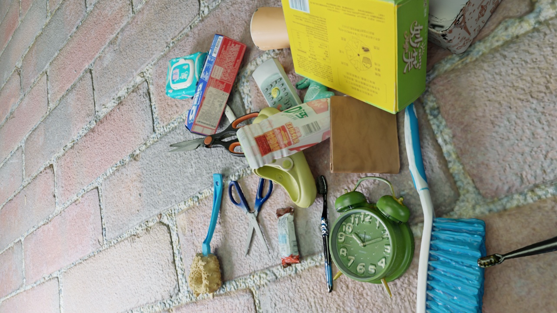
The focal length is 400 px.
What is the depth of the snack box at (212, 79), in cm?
83.0
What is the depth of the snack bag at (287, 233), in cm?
69.1
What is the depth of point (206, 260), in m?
0.80
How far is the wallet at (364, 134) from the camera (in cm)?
58.3
